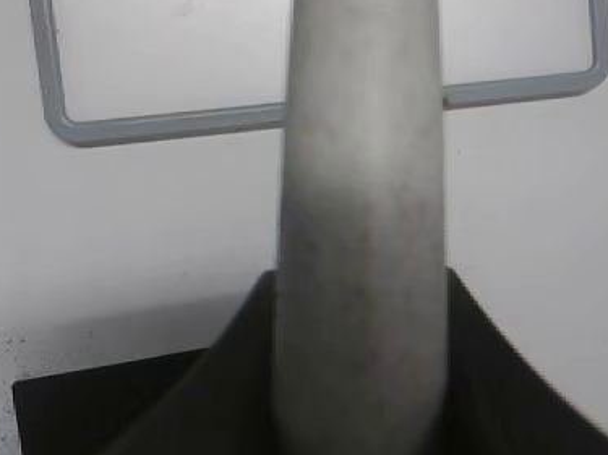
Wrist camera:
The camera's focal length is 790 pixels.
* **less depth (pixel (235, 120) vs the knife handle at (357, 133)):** knife handle at (357, 133)
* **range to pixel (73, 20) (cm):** 30.3
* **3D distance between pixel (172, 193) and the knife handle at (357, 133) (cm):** 24.8
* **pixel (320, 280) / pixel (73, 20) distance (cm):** 25.4
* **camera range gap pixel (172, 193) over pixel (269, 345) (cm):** 22.4
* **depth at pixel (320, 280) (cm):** 8.1
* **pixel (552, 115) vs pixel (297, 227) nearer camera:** pixel (297, 227)
